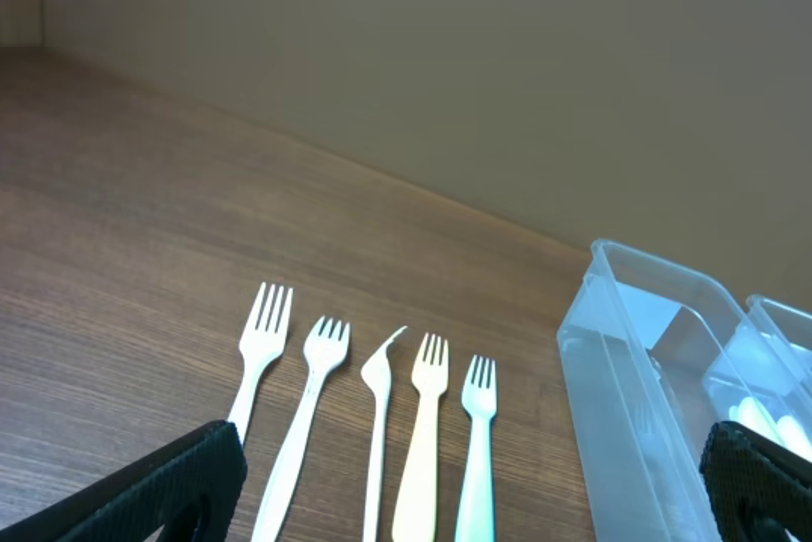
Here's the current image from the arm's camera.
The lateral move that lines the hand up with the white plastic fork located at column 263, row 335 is 142 millimeters to the left.
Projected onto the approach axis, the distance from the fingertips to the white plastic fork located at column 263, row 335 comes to 200 millimeters.
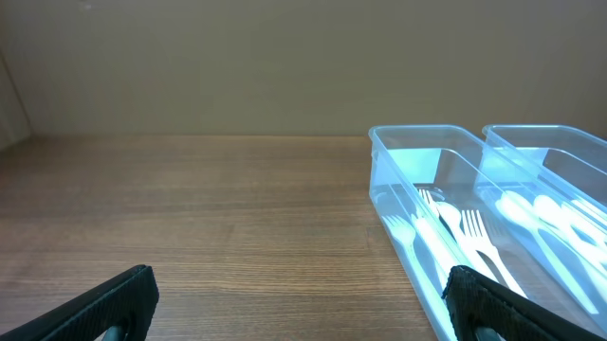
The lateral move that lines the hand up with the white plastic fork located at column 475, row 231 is 211 millimeters to the right.
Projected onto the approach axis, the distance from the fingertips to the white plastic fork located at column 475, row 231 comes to 236 millimeters.
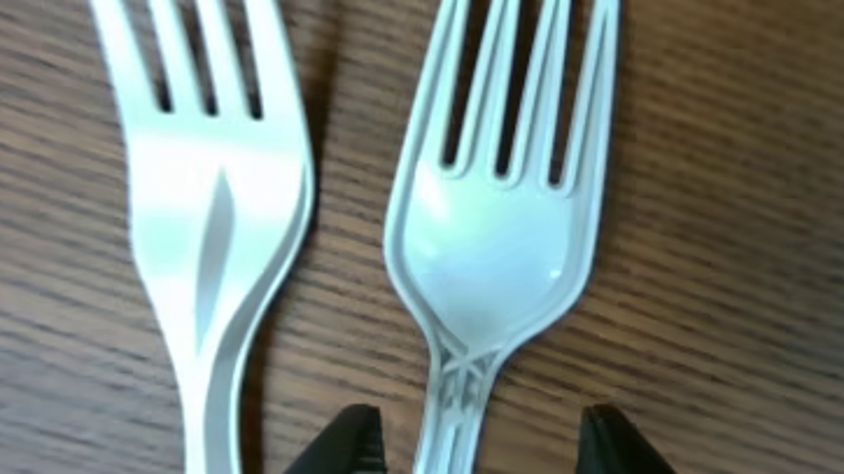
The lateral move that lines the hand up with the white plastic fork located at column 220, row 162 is 37 millimeters to the left.
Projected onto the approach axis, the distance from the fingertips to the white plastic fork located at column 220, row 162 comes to 26 millimeters.
